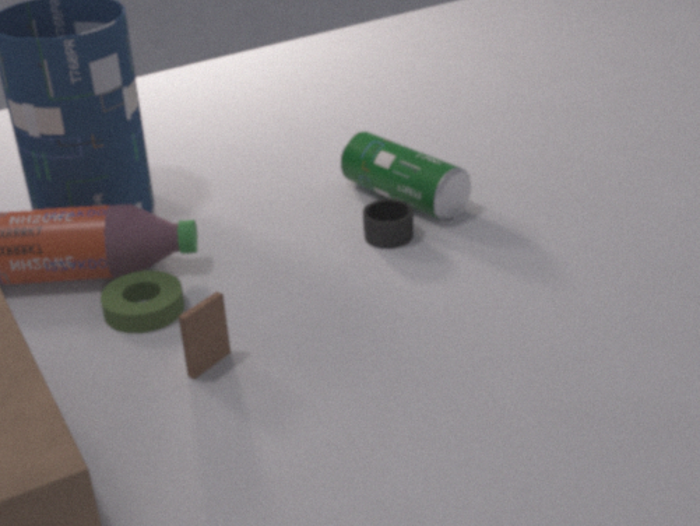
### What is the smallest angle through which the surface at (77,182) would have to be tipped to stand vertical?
~1 deg

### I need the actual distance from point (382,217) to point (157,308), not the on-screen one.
~9 inches

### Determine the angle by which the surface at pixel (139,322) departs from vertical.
~0 deg

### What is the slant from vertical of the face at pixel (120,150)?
~1 deg

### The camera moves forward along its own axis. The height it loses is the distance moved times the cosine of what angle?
~58 deg

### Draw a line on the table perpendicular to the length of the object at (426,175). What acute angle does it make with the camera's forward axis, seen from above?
~45 deg

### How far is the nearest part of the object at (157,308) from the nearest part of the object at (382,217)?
~7 inches

